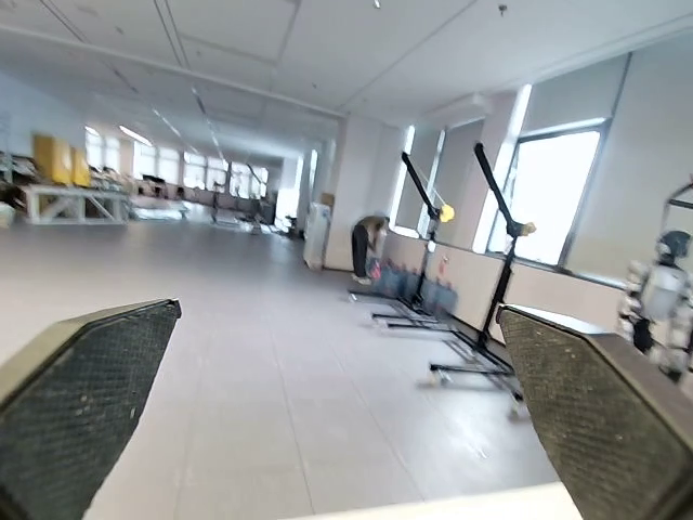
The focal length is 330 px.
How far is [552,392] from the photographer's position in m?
0.074

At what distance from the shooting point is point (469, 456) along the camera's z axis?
153.2 cm

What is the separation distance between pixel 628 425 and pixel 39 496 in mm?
99

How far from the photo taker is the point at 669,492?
47mm

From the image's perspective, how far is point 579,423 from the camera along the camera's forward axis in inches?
2.59

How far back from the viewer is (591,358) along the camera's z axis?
0.063 m

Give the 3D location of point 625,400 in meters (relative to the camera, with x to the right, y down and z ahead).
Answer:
(0.048, 0.020, 0.056)

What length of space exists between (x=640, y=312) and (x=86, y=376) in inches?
76.79

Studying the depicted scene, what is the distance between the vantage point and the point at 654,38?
6.200ft

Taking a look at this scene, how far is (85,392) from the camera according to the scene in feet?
0.209

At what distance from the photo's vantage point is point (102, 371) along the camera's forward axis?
2.70 inches

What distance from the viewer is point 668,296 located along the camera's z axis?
140.5 cm

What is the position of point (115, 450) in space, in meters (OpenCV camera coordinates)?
(-0.053, 0.038, 0.076)

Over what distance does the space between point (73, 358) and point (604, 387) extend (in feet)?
0.319

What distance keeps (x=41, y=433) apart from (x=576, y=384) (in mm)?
98

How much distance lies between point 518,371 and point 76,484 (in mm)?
104

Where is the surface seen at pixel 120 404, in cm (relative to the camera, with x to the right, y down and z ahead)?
(-5.2, 2.8, 7.6)
